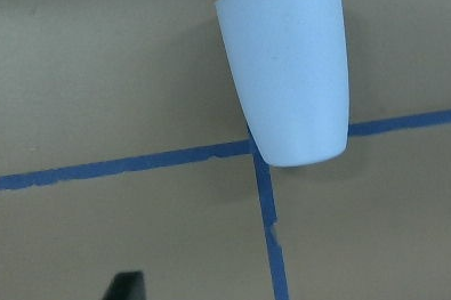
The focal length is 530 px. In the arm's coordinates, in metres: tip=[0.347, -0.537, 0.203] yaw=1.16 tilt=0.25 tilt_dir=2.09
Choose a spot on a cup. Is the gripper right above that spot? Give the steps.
Cup: at (282, 31)
Going straight down, the gripper lands at: (240, 204)
Error right in the picture ≈ 0.018 m
Error up in the picture ≈ 0.103 m
Picture right, in the arm's axes = (cos(yaw), sin(yaw)) = (cos(1.16), sin(1.16)) = (0.399, 0.917)
Picture up, in the arm's axes = (-sin(yaw), cos(yaw)) = (-0.917, 0.399)
Move = error right × picture right + error up × picture up = 0.018 × (0.399, 0.917) + 0.103 × (-0.917, 0.399) = (-0.087, 0.058) m
New position = tip + move = (0.347, -0.537) + (-0.087, 0.058) = (0.260, -0.479) m
Length of the move = √((-0.087)² + 0.058²) = 0.105 m
Lined up (within 0.02 m)? 0.105 ≥ 0.02, so no
